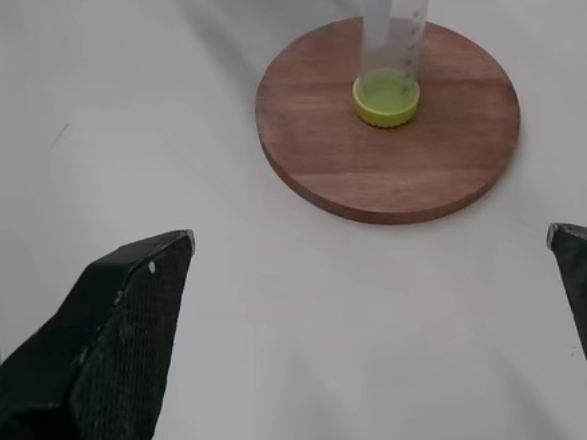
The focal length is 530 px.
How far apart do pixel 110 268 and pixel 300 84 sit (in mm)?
232

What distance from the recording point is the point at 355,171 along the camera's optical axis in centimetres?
26.1

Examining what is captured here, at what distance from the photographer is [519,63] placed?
312 mm

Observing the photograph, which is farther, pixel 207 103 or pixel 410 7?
pixel 207 103

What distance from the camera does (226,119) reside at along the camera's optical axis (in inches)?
11.76

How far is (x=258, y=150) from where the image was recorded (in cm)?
28.6

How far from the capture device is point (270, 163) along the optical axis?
0.278 m

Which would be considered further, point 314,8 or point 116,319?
point 314,8

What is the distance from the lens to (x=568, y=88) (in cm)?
30.0

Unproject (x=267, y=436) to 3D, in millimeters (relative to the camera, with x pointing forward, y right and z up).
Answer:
(213, -10, -85)

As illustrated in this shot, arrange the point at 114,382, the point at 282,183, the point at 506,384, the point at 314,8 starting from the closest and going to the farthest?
the point at 114,382, the point at 506,384, the point at 282,183, the point at 314,8

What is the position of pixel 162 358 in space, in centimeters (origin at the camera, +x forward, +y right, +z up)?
(8.8, -2.1, -2.2)

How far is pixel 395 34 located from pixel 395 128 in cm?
5.4

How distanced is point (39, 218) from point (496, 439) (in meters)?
0.232

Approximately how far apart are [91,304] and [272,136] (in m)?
0.213

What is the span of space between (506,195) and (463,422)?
11.3 centimetres

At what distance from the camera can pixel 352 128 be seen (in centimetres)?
27.6

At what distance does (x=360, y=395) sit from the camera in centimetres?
21.8

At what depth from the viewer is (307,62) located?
30.2 cm

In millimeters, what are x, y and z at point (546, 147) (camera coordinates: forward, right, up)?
(278, 136, 39)

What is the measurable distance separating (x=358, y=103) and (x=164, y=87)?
119 millimetres

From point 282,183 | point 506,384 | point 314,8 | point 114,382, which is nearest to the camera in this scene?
point 114,382

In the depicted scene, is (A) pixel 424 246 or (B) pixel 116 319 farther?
(A) pixel 424 246
